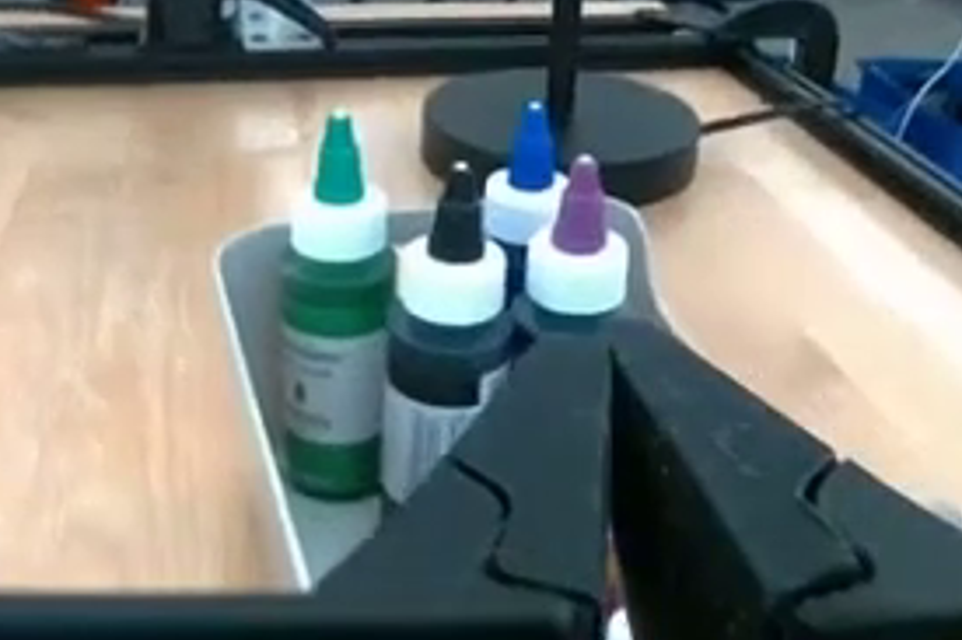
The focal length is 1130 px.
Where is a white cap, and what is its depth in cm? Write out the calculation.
Position in the image: (453, 295)
Endpoints: (396, 281), (504, 286)
Apparent size = √((504 - 396)² + (286 - 281)²) = 108 px
Actual size ≈ 3.0 cm
Depth = focal length · actual size / apparent size = 1130 · 3.0 / 108 = 31.4 cm
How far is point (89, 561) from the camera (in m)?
0.325
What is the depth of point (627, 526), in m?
0.091
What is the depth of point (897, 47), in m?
3.411
